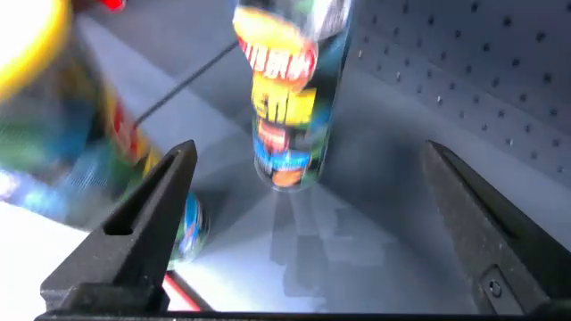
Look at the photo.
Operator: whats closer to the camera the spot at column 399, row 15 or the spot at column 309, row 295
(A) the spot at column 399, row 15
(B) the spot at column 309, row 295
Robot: (B)
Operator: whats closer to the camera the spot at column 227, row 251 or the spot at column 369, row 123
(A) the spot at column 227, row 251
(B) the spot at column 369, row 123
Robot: (A)
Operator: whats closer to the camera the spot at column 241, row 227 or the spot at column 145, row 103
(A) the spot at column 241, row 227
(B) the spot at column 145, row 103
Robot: (A)
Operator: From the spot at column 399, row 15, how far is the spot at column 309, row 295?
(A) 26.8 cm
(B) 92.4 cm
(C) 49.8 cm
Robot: (A)
